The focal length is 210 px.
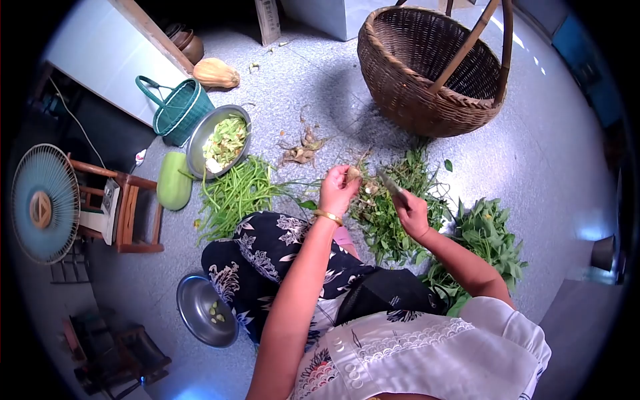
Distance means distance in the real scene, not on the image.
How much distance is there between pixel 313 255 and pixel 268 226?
107 mm

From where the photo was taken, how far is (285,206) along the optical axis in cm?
75.1

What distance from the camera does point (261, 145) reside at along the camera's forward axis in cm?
79.9

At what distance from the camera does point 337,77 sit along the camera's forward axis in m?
0.790

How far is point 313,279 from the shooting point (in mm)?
319

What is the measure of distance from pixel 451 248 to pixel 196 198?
958 millimetres

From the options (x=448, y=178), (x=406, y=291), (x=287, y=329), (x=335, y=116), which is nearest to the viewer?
(x=287, y=329)

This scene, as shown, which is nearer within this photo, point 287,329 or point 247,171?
point 287,329

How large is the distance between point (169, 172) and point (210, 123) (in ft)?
0.935

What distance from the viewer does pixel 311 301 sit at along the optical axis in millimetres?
313

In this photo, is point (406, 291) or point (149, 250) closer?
point (406, 291)

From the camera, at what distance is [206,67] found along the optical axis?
28.22 inches

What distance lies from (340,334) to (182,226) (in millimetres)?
877

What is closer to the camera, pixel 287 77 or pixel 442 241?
pixel 442 241

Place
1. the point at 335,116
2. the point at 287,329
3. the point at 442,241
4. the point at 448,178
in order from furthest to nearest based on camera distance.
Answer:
1. the point at 335,116
2. the point at 448,178
3. the point at 442,241
4. the point at 287,329

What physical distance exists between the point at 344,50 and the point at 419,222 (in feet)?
2.991

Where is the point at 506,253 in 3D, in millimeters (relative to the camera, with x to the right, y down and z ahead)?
(560, 152, 415)

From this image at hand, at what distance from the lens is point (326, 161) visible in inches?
29.78

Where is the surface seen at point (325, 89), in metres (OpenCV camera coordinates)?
(0.017, -0.496, 0.788)

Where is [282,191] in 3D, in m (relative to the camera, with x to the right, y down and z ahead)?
(-0.147, -0.045, 0.757)

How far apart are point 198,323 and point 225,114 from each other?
0.930m

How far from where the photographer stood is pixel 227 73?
75.5 centimetres

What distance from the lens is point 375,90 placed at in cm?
52.1
